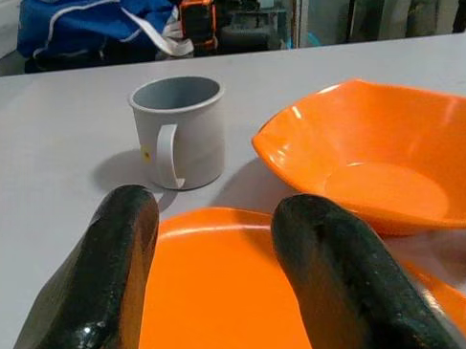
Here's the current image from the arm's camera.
Suppose a half-photo thumbnail must exclude the bowl at (399, 155). Which half, left or right, should it show?
=> left
If the image were rotated a full 360 degrees, which side would the bowl at (399, 155) be on, left or right?
=> right
